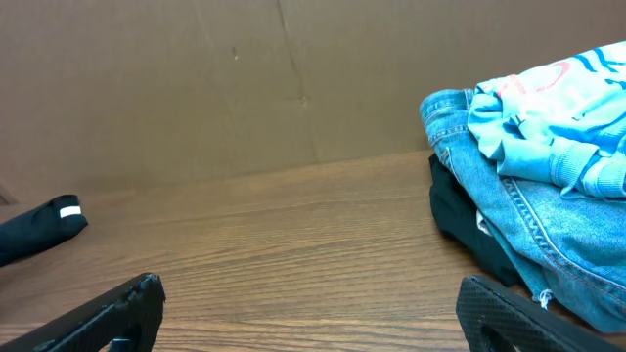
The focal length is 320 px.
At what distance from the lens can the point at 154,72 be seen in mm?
601

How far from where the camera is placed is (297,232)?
453 mm

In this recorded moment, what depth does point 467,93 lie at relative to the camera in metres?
0.434

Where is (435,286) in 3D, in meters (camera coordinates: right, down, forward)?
(0.126, 0.112, 0.318)

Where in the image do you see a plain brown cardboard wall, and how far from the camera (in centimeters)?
(244, 88), 59.4 centimeters

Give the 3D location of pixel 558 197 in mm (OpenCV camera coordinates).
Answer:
(217, 20, 274)

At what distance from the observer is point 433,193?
1.282ft

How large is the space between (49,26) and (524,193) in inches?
31.46

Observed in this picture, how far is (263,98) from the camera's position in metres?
0.598

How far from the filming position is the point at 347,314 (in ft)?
1.017

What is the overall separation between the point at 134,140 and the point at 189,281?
0.414m

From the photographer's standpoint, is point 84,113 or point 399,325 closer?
point 399,325

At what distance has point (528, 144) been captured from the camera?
0.306 m

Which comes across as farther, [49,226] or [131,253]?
[49,226]

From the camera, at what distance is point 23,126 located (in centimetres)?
70.5

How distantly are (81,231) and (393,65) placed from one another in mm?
656

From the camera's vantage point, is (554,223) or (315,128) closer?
(554,223)

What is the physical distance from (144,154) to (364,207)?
1.668ft
